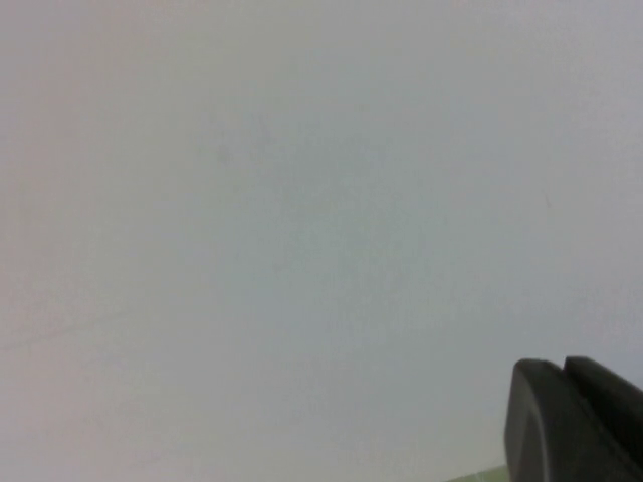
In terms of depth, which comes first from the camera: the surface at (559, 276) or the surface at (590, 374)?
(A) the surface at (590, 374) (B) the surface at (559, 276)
A
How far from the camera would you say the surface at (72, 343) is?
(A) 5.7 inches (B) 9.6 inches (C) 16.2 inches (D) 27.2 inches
D
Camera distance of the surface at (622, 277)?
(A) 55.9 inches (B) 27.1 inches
B
